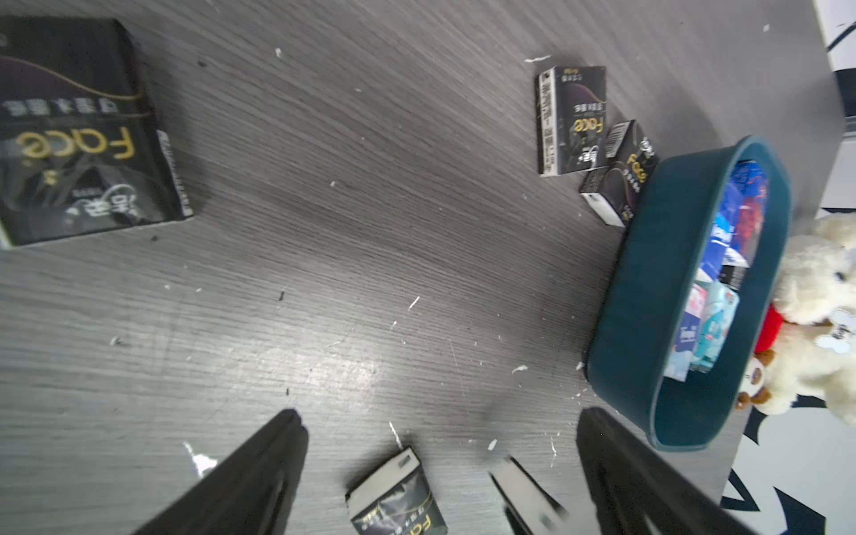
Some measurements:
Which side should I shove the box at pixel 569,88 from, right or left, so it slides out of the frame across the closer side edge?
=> left
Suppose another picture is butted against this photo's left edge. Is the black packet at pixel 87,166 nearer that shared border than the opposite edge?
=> yes
